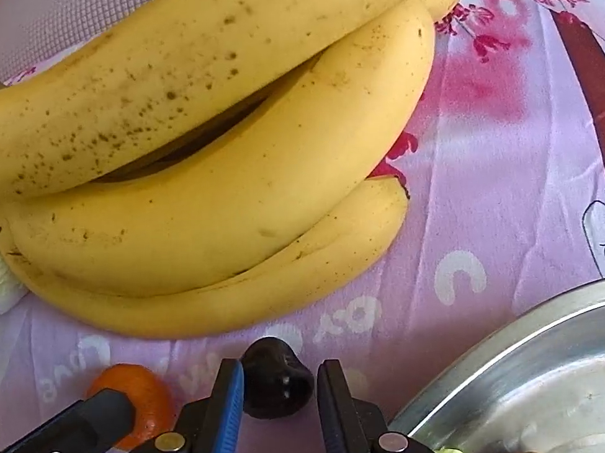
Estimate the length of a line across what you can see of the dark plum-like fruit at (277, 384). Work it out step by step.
Real span ≈ 3.0 cm
Edge pixels: (274, 337), (280, 418)
Span in the image = √((280 − 274)² + (418 − 337)²) = 81 px
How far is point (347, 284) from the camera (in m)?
0.143
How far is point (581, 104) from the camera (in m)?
0.126
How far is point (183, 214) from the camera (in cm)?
10.1
